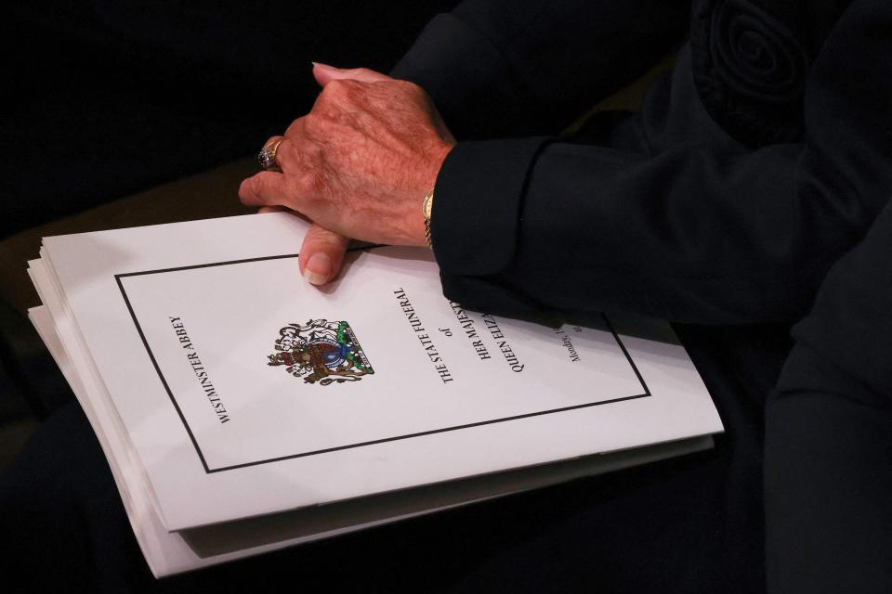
- Euclidean the gold bracelet at x=426, y=214–the white booklet cover at x=329, y=385: 101mm.
- the white booklet cover at x=329, y=385 distance from viewpoint: 580mm.
- dist the spot at x=329, y=372 to the sleeve cuff at x=480, y=205: 102mm.
- camera depth of the sleeve cuff at x=480, y=205: 611mm.
- distance camera to the gold bracelet at x=426, y=214: 633mm.
- the spot at x=653, y=332 range from camera: 640mm.
- range the spot at x=376, y=293 to the spot at x=501, y=247: 64mm.
- sensor-to-spot at x=376, y=293 distance: 631mm.
